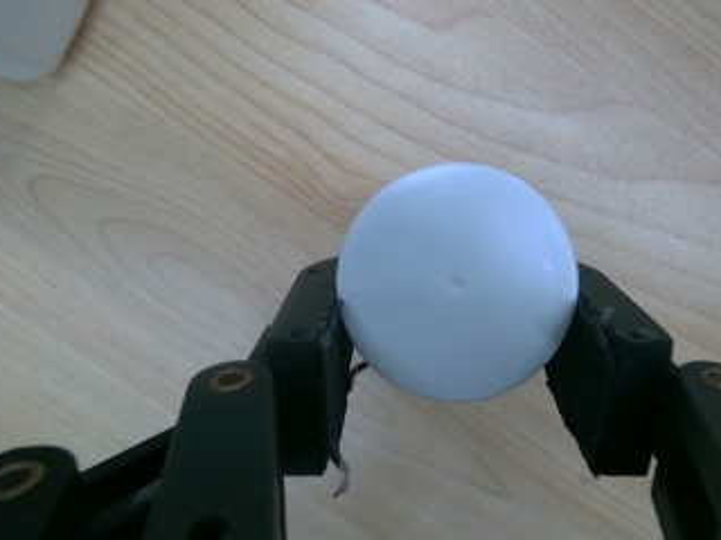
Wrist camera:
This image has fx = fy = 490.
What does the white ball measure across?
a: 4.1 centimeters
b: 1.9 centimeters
a
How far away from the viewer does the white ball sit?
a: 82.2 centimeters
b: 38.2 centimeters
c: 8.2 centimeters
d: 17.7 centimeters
c
